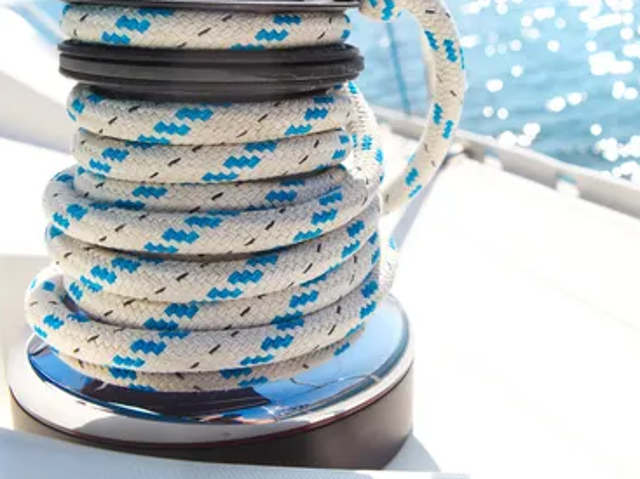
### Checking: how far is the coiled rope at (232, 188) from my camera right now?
46.3 cm.

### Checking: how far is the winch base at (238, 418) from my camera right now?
46.0 cm.

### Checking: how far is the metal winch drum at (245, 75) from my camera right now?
44.9 cm.

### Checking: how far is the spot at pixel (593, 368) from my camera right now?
62.5 cm.

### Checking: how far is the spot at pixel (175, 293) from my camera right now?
45.8 cm.

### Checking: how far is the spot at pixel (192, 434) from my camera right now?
45.4 cm.

